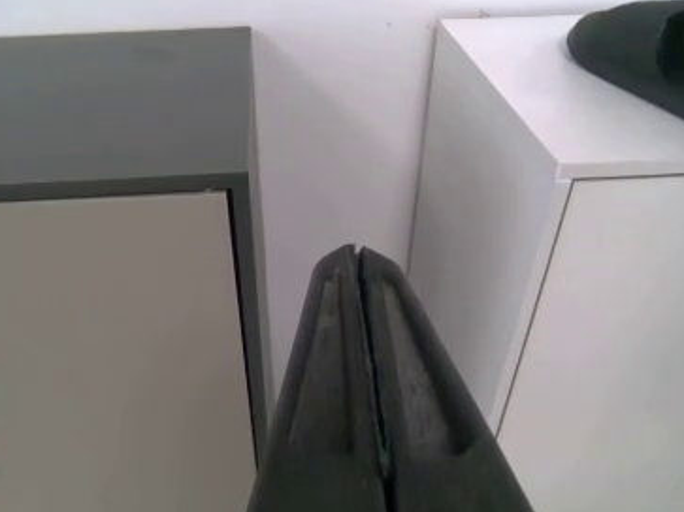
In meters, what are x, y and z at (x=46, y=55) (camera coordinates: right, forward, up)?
(-0.223, 0.468, 0.151)

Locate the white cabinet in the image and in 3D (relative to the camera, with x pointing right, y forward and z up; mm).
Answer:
(651, 324), at (198, 411, -45)

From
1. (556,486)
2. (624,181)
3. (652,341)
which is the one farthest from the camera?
(556,486)

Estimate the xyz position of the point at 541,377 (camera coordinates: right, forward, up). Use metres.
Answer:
(0.136, 0.431, -0.083)

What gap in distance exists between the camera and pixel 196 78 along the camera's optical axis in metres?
0.426

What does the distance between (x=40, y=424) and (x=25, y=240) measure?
0.511ft

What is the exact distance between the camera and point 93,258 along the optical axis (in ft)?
1.084

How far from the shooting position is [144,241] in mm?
326

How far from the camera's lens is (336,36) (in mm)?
549

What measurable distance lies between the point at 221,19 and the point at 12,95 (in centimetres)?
19.0

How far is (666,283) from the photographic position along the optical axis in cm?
38.9

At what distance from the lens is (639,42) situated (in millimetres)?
411

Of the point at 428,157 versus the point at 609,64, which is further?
the point at 428,157

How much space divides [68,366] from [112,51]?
242 millimetres

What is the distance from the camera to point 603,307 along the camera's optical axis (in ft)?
1.295

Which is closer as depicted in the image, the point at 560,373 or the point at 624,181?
the point at 624,181

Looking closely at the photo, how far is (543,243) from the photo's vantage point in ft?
1.210

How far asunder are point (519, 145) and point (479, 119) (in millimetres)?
75
